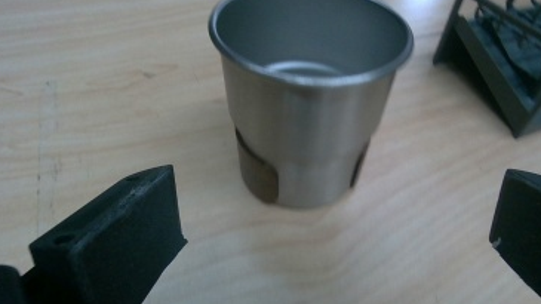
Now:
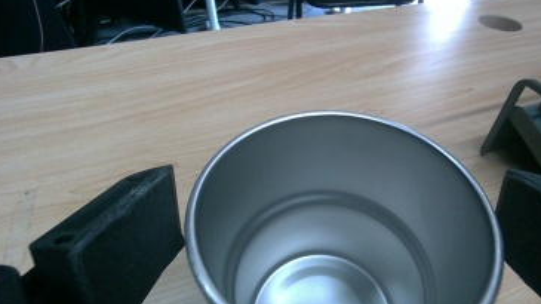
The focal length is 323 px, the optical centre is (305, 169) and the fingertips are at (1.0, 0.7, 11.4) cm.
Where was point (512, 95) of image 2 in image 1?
[455, 5]
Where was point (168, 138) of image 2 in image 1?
[167, 47]
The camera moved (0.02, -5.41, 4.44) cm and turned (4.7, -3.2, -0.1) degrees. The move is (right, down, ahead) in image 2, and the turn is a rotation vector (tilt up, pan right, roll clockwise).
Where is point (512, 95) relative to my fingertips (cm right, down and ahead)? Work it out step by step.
In image 1: (455, 5)
Lens distortion: small
Corrected for the turn = (455, 5) rotated by (-4.7, 3.2, 0.1) degrees = (472, 33)
Shift in y = 33 - 95 = -62 px
Pixels from centre = 33 - 169 = -136 px
Depth = (focal length * move down - pixels from centre * move ahead) / shift = (323 * (-5.41) - (-136) * 4.44) / (-62) = (-1747.43 - (-603.84)) / (-62) = -1143.59 / (-62) = 18.4 cm
Right of the camera ≈ 11.9 cm
Down from the camera ≈ -4.3 cm
From the fingertips = (right, down, depth) - fingertips = (11.9, -4.3, 18.4) - (1.0, 0.7, 11.4) = (10.9, -5.0, 7.0) cm
Between the fingers? no
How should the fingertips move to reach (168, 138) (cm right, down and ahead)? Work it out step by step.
In image 1: (167, 47)
Lens distortion: small
Corrected for the turn = (167, 47) rotated by (-4.7, 3.2, 0.1) degrees = (191, 78)
Shift in y = 78 - 138 = -60 px
Pixels from centre = 78 - 169 = -91 px
Depth = (focal length * move down - pixels from centre * move ahead) / shift = (323 * (-5.41) - (-91) * 4.44) / (-60) = (-1747.43 - (-404.04)) / (-60) = -1343.39 / (-60) = 22.4 cm
Right of the camera = (x - centre x) * depth / focal length = (168 - 305) * 22.4 / 323 = -9.5 cm
Down from the camera = (y - centre y) * depth / focal length = (138 - 169) * 22.4 / 323 = -2.1 cm
From the fingertips = (right, down, depth) - fingertips = (-9.5, -2.1, 22.4) - (1.0, 0.7, 11.4) = (-10.5, -2.8, 11.0) cm
Between the fingers? no
